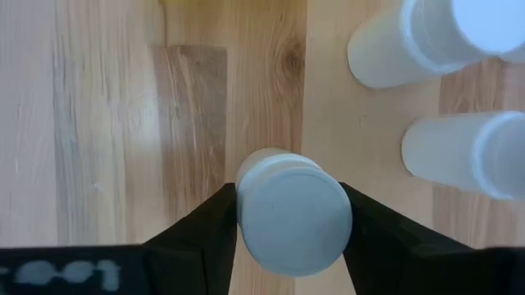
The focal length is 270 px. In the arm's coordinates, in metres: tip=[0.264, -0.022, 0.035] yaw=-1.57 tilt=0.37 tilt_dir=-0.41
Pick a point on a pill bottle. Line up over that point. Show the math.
Pill bottle: pixel (292, 215)
Spot straight below the gripper: (289, 196)
Error right in the picture ~ -0.005 m
Error up in the picture ~ -0.001 m
Picture right, in the arm's axes = (cos(yaw), sin(yaw)) = (cos(-1.57), sin(-1.57)) = (0.001, -1.000)
Picture up, in the arm's axes = (-sin(yaw), cos(yaw)) = (1.000, 0.001)
Move = error right * picture right + error up * picture up = -0.005 * (0.001, -1.000) + (-0.001) * (1.000, 0.001) = (-0.001, 0.005) m
Target = tip + move = (0.264, -0.022) + (-0.001, 0.005) = (0.263, -0.017) m
Length of the move = sqrt((-0.001)**2 + 0.005**2) = 0.005 m
Already lined up (within 0.02 m)? 0.005 < 0.02, so yes
